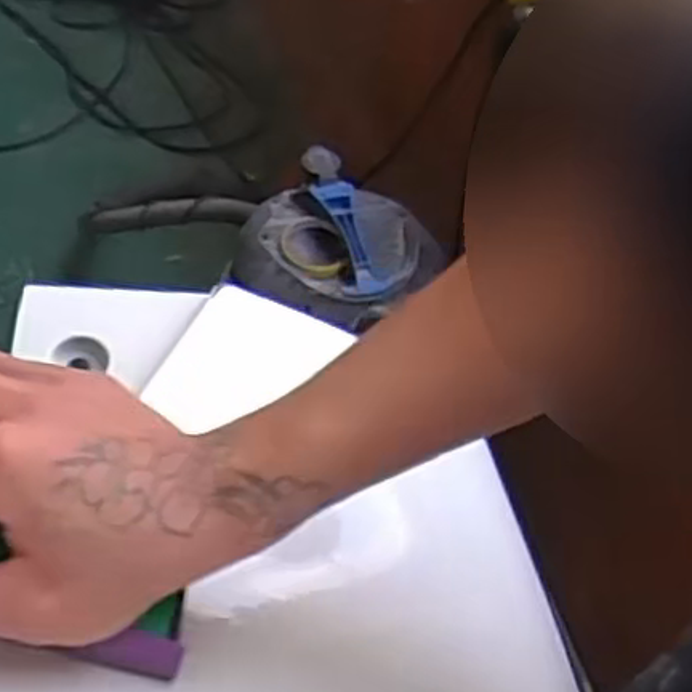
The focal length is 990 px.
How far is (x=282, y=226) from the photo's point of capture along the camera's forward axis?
3.954ft

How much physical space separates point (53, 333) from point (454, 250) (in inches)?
33.02

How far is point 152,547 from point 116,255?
150.7cm

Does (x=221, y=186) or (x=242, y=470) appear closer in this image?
(x=242, y=470)

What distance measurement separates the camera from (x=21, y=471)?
0.34 metres

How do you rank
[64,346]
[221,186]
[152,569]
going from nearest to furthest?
[152,569] → [64,346] → [221,186]

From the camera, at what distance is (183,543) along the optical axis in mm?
352

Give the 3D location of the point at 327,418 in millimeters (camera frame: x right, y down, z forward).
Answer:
(-7, 26, 369)

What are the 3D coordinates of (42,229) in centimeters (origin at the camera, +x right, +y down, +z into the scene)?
(-58.6, -22.3, 188.2)

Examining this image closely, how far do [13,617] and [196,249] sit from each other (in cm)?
153.0

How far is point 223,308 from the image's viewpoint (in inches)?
20.46

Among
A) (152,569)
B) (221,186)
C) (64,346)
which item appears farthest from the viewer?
(221,186)

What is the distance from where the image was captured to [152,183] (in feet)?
6.27

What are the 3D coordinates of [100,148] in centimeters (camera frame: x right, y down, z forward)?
(-50.4, -40.4, 198.3)

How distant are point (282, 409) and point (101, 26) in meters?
2.01

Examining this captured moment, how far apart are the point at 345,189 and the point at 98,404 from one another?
87.2 cm

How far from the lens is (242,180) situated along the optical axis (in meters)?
1.93

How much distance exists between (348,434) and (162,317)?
192 mm

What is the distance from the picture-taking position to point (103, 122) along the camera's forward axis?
202.4cm

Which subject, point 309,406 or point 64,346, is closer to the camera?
point 309,406

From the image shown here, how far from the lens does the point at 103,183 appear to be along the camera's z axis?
193.9 cm

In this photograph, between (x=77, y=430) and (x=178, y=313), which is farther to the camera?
(x=178, y=313)

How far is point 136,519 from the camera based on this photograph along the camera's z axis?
0.35 m
